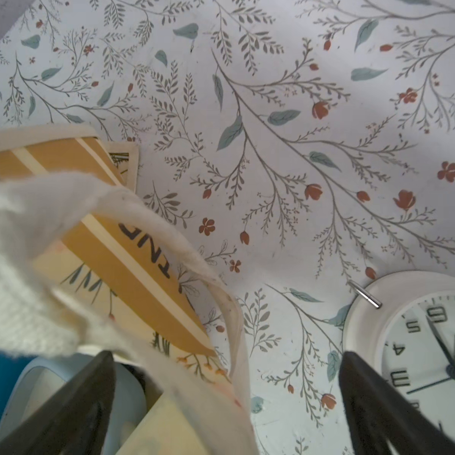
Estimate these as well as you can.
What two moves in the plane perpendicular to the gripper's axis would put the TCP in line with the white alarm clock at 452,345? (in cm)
14.2 cm right / 4.9 cm down
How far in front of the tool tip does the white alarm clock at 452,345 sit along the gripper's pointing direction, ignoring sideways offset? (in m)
0.051 m
